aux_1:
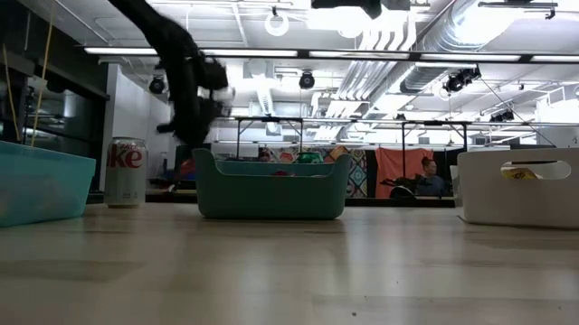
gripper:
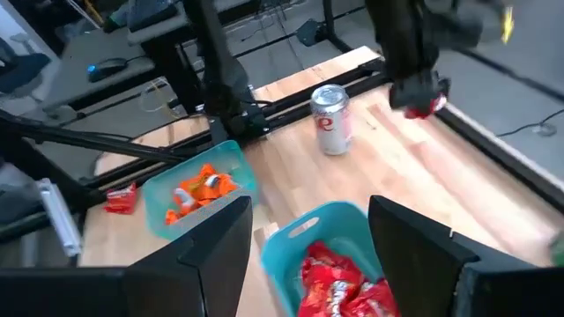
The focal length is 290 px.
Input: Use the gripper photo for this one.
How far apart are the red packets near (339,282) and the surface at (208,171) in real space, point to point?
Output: about 32.0 cm
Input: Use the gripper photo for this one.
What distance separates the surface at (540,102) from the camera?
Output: about 162.4 cm
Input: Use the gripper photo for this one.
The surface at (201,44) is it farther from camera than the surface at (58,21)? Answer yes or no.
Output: no
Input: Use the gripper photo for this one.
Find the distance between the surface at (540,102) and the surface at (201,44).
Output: about 197.0 cm
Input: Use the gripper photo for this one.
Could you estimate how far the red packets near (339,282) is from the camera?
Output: about 34.5 cm
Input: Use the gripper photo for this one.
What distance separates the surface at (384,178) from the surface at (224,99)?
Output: about 32.3 cm
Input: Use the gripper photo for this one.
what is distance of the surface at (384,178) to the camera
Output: about 49.0 cm
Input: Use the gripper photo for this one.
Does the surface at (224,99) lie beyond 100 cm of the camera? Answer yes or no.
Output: no
